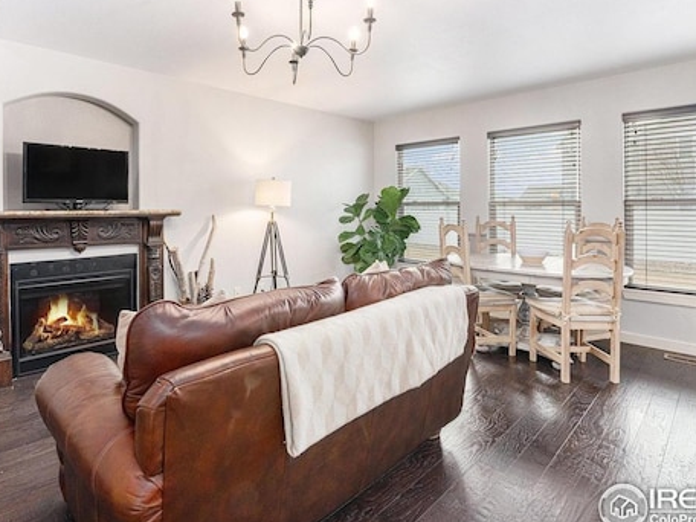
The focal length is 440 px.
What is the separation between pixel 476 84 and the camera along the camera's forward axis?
4.42 m

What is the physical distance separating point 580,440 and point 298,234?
11.3 ft

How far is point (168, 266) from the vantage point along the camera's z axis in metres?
3.90

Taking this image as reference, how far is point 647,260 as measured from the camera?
14.0 feet

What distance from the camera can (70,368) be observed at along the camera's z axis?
1714 millimetres

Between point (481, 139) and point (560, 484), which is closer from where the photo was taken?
point (560, 484)

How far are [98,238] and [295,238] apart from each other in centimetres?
228

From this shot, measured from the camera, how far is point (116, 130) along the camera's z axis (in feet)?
11.7

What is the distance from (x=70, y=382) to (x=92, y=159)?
2.31 meters

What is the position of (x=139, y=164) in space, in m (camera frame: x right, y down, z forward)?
(-1.86, -0.86, 3.64)

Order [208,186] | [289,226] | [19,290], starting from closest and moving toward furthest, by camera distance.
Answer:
[19,290], [208,186], [289,226]

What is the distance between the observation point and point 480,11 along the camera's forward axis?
2749mm

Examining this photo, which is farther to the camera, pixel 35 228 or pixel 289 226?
pixel 289 226

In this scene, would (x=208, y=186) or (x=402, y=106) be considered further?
(x=402, y=106)

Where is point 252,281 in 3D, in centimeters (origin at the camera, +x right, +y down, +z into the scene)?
(-106, 22, 468)

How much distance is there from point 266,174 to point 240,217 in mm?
602

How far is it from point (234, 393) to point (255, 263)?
3.49 metres

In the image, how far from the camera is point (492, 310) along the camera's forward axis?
3.97 m

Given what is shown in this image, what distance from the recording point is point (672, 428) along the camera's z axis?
275 centimetres

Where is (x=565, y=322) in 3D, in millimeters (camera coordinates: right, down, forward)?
(1549, 436, 3409)

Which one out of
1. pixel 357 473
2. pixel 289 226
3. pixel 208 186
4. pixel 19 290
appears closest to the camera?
pixel 357 473

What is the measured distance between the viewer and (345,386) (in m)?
1.65

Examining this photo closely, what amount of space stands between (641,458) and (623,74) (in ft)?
11.0
